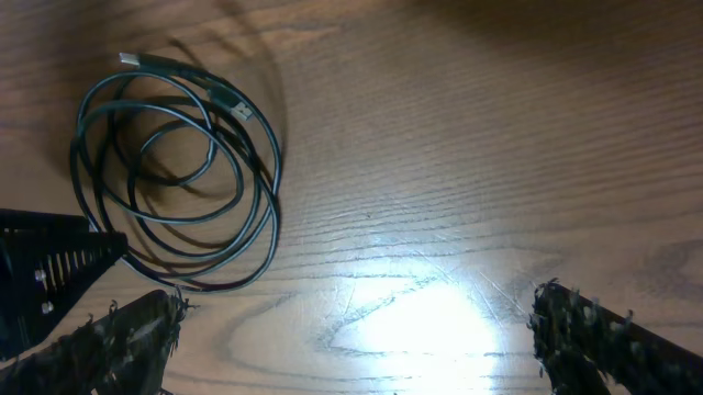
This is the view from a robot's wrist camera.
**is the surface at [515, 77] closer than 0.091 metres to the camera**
Nope

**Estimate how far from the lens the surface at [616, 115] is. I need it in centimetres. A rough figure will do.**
Depth: 21 centimetres.

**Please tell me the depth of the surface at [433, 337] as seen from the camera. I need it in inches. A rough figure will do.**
10 inches, roughly.

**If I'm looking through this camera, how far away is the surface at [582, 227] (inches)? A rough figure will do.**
9 inches or so.

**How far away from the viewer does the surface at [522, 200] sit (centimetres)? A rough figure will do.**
23 centimetres from the camera.

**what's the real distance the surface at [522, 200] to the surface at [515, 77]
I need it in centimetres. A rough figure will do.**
That's roughly 8 centimetres.

